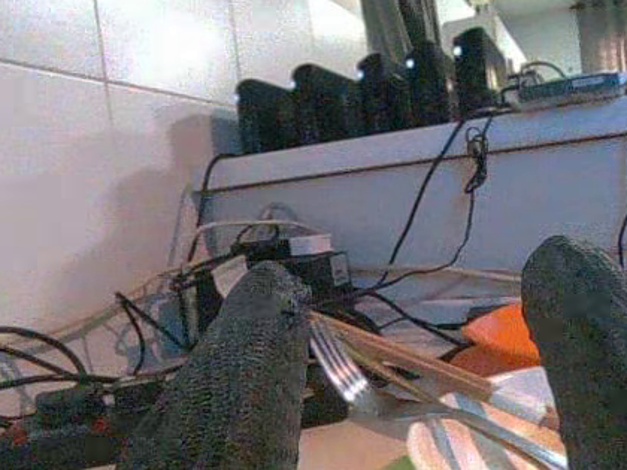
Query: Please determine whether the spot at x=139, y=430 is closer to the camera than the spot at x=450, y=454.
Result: Yep
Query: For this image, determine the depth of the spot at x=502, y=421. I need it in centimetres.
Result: Approximately 25.5 cm.
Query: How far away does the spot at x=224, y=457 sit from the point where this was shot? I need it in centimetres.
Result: Its depth is about 6.4 cm.
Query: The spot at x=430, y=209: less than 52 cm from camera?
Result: Nope
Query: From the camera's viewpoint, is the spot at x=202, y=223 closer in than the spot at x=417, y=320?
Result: Nope
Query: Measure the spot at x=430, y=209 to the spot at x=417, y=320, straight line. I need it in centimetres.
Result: ~13.3 cm
